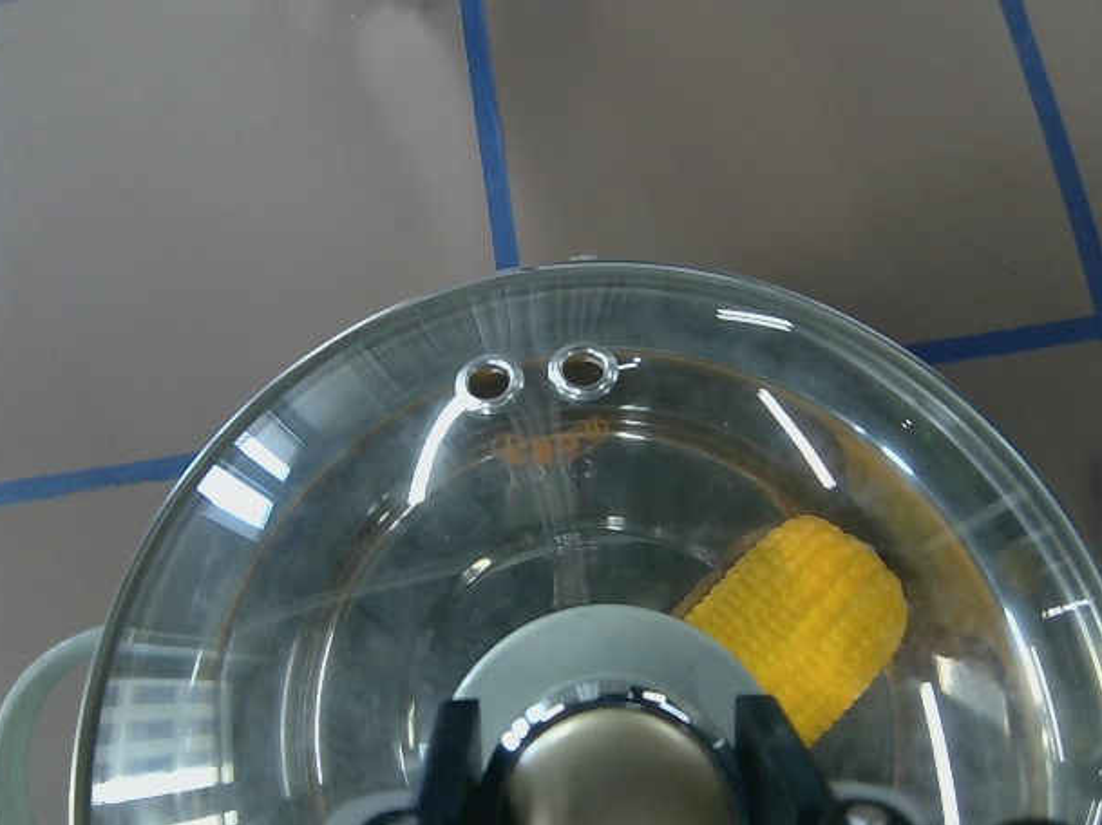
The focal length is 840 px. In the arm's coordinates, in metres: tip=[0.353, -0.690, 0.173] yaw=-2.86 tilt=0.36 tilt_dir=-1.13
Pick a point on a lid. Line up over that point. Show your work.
Lid: at (525, 444)
Where the gripper would land: (606, 743)
Error right in the image ≈ -0.021 m
Error up in the image ≈ 0.077 m
Image right, in the arm's axes = (cos(yaw), sin(yaw)) = (cos(-2.86), sin(-2.86)) = (-0.961, -0.278)
Image up, in the arm's axes = (-sin(yaw), cos(yaw)) = (0.278, -0.961)
Move = error right * image right + error up * image up = -0.021 * (-0.961, -0.278) + 0.077 * (0.278, -0.961) = (0.042, -0.068) m
Target = tip + move = (0.353, -0.690) + (0.042, -0.068) = (0.395, -0.758) m
Distance to move = sqrt(0.042^2 + (-0.068)^2) = 0.080 m
Lined up to begin with (within 0.02 m)? 0.080 >= 0.02, so no
